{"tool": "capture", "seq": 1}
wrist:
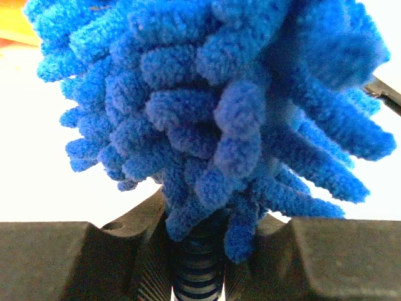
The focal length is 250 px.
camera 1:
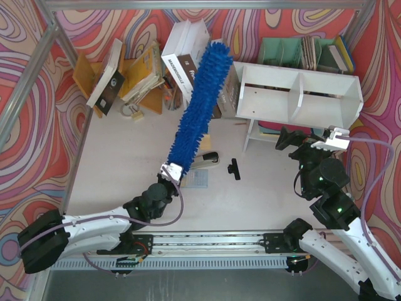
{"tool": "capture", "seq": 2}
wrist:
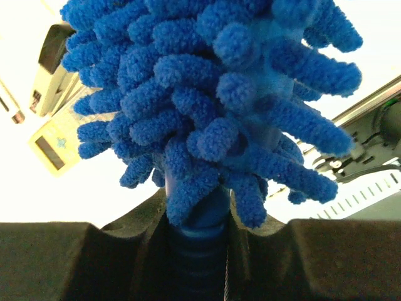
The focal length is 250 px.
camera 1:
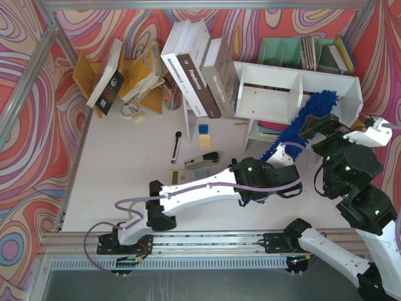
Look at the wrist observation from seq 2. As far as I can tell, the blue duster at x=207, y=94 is 0.06 m from the camera.
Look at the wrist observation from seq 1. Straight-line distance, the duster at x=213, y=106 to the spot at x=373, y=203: 0.24 m.
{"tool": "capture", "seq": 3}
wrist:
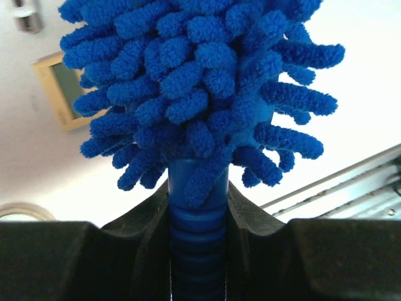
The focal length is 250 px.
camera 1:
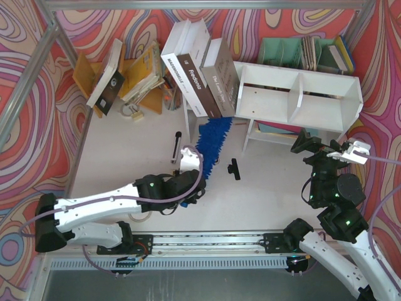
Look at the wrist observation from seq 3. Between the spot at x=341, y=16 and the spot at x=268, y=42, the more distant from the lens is the spot at x=341, y=16.
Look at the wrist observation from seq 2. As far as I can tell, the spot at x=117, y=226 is 0.07 m from the camera.
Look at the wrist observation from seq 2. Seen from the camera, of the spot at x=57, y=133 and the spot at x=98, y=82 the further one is the spot at x=57, y=133.
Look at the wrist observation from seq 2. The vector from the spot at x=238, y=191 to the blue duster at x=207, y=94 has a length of 0.03 m.
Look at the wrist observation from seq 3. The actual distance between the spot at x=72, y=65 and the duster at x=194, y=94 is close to 0.05 m.
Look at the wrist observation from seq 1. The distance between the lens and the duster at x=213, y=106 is 0.06 m.
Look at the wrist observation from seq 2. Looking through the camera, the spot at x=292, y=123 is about 0.06 m away.
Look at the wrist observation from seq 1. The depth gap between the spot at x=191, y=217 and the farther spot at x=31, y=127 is 0.27 m.
